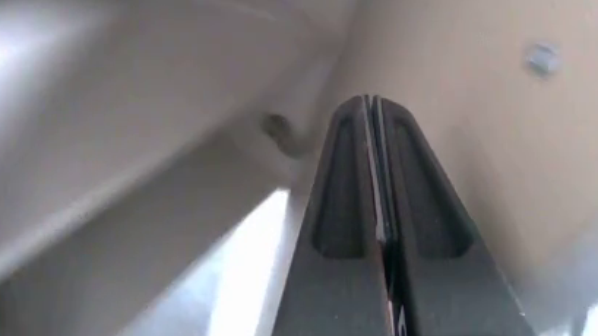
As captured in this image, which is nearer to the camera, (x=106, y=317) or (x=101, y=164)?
(x=101, y=164)

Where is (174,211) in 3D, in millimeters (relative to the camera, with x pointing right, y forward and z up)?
(-173, 689, -59)

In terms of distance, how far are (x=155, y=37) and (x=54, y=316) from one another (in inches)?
13.46

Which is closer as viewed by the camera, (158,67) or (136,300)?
(158,67)

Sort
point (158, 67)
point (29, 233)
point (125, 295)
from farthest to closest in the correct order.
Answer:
1. point (125, 295)
2. point (158, 67)
3. point (29, 233)

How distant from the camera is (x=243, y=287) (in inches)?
30.44

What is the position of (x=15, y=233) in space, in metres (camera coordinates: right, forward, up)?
(-0.194, 0.343, -0.044)

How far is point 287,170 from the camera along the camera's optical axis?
0.688 meters

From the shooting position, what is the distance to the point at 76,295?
59.1 cm

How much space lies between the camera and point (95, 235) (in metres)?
0.632

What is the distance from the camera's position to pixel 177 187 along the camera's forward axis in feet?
2.326

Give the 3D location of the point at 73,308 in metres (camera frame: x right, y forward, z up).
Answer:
(-0.261, 0.583, -0.163)

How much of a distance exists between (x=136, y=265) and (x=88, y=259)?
2.24 inches

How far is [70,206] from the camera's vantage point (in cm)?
36.4

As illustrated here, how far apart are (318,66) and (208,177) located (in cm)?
27.7

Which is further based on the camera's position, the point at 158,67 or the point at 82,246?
the point at 82,246

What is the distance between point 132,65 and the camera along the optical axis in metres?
0.451

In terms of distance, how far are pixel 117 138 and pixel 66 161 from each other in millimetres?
43

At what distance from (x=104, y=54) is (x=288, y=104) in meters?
0.235

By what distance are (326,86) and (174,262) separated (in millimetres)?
310

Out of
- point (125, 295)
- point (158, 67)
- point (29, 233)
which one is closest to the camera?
point (29, 233)

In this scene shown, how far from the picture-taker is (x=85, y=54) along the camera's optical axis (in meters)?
0.443

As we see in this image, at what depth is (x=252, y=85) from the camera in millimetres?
483
